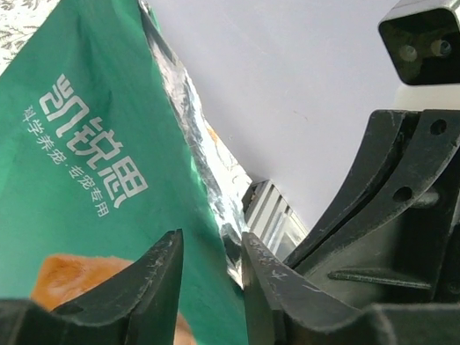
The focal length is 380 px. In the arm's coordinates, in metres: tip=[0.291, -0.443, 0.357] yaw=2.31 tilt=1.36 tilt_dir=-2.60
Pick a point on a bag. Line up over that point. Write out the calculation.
Bag: pixel (72, 180)
Where the gripper would land: (210, 239)
Gap right in the picture ~ -0.036 m
Gap up in the picture ~ 0.032 m
Picture right, in the arm's axes = (cos(yaw), sin(yaw)) = (cos(2.31), sin(2.31)) = (-0.674, 0.739)
Picture up, in the arm's axes = (-sin(yaw), cos(yaw)) = (-0.739, -0.674)
Move = gap right * picture right + gap up * picture up = -0.036 * (-0.674, 0.739) + 0.032 * (-0.739, -0.674) = (0.001, -0.048) m
Target = tip + move = (0.291, -0.443) + (0.001, -0.048) = (0.292, -0.491) m
Length of the move = sqrt(0.001**2 + (-0.048)**2) = 0.048 m
Lined up before moving (within 0.02 m)? 0.048 >= 0.02, so no
